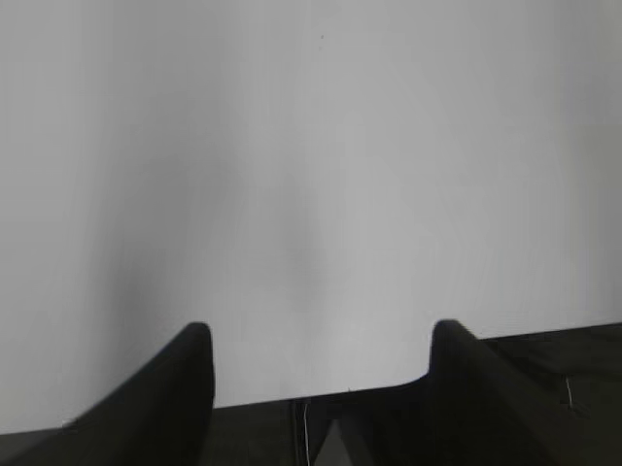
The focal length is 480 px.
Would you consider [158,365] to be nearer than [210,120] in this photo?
Yes

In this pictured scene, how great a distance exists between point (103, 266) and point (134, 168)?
0.243ft

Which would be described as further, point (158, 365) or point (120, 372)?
point (120, 372)

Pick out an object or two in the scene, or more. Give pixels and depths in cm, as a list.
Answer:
- bare white table (312, 176): 35.7 cm

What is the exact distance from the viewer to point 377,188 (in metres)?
0.358

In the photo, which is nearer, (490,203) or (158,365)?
(158,365)

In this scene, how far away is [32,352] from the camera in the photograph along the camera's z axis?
1.088ft

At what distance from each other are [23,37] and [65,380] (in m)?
0.255

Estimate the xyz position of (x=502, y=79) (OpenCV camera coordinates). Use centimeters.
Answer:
(14.9, -10.8, 37.5)

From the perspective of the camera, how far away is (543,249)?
356mm

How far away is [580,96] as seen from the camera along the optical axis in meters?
0.375

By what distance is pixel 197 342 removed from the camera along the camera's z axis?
0.105 metres

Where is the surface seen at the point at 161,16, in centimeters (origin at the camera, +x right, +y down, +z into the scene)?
(-11.5, -15.4, 37.1)

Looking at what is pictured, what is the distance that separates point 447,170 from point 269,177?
0.441ft

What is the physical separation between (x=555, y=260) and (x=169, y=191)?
0.945ft

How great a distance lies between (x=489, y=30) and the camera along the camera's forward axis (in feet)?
1.248

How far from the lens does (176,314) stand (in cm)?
33.9

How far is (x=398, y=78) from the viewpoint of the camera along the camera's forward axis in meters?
0.372
